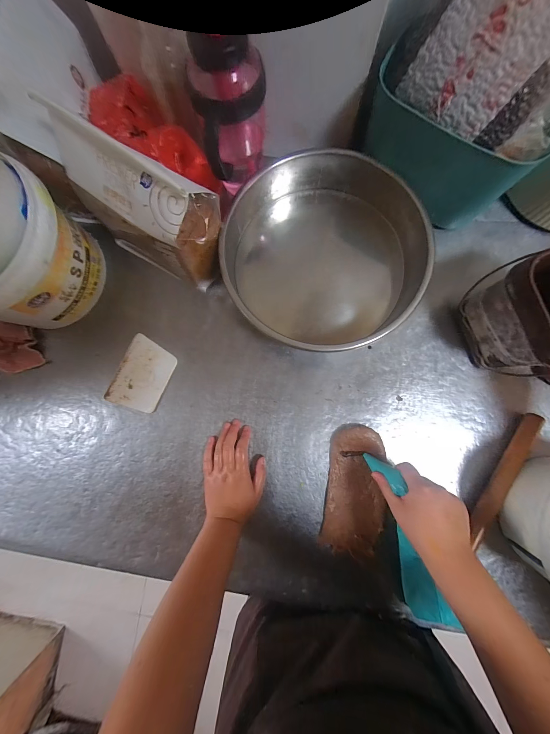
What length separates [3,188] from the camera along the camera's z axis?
334 millimetres

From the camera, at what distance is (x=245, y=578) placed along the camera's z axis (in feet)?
1.425

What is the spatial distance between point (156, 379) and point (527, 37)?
628 mm

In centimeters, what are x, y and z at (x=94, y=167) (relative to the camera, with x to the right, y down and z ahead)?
(-23.2, -25.6, 33.0)

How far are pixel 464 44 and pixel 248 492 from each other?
631 millimetres

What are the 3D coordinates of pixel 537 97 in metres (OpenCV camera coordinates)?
(0.296, -0.304, 0.291)

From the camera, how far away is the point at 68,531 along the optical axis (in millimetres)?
446

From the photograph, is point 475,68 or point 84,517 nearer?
point 475,68

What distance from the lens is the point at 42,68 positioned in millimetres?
340

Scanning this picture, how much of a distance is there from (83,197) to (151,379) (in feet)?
0.960

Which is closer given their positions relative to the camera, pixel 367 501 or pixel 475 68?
pixel 475 68

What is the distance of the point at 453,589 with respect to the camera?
293 mm

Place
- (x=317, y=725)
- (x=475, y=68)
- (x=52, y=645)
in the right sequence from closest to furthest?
(x=317, y=725) < (x=475, y=68) < (x=52, y=645)

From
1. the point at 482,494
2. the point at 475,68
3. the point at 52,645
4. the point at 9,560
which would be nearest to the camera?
the point at 475,68

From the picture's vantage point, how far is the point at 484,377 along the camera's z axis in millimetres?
443

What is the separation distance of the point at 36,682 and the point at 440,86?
204.1 centimetres

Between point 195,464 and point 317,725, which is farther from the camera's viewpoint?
point 195,464

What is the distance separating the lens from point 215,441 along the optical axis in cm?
44.5

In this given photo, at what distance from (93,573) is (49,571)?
7.28 inches

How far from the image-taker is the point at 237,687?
1.129ft

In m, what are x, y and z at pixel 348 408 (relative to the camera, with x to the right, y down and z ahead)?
(0.129, 0.073, 0.452)

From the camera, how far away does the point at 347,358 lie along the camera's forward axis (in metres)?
0.458

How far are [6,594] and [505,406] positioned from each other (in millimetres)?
1957
